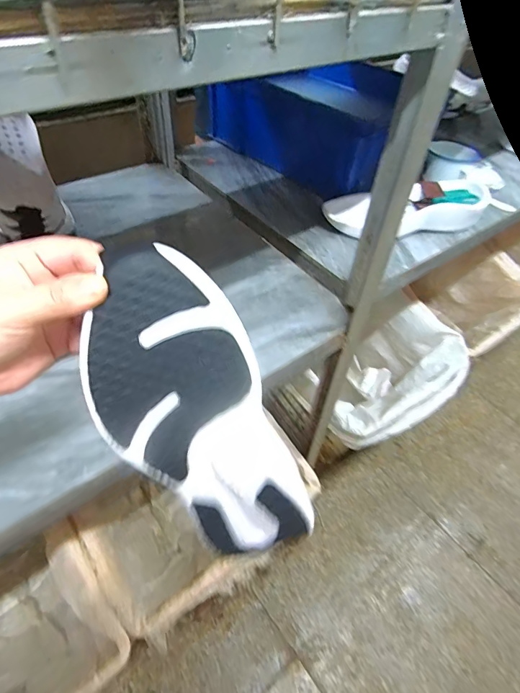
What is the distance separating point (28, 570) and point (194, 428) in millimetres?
1018

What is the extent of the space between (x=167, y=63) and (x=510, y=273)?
5.284ft

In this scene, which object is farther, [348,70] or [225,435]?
[348,70]

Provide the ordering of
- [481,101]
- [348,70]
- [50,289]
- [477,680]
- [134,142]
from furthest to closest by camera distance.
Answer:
1. [134,142]
2. [481,101]
3. [477,680]
4. [348,70]
5. [50,289]

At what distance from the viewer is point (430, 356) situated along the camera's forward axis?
1.227 m

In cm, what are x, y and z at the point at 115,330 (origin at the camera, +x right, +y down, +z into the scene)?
(-8.5, -1.0, 23.8)

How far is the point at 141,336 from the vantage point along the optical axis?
0.792 feet

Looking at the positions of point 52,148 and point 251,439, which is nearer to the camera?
point 251,439

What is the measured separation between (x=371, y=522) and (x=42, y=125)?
5.840 feet

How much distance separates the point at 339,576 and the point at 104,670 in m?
0.781

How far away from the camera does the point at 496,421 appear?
68.32 inches

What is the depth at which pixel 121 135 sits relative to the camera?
57.72 inches

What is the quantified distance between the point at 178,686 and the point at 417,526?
2.831 ft

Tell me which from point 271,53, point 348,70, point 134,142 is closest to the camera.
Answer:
point 271,53

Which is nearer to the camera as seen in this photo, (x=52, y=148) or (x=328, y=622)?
(x=328, y=622)

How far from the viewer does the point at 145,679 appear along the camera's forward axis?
3.439 feet

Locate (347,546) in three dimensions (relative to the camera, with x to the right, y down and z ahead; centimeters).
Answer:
(28.7, 65.5, 131.9)

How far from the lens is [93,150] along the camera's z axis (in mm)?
1480

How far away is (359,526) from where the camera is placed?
1.365 metres

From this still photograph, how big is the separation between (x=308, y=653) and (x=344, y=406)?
0.699 metres

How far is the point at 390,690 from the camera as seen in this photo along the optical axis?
1059 mm

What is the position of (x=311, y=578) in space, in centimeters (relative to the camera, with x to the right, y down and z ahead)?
(15.7, 70.6, 122.9)

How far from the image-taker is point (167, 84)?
0.746 ft
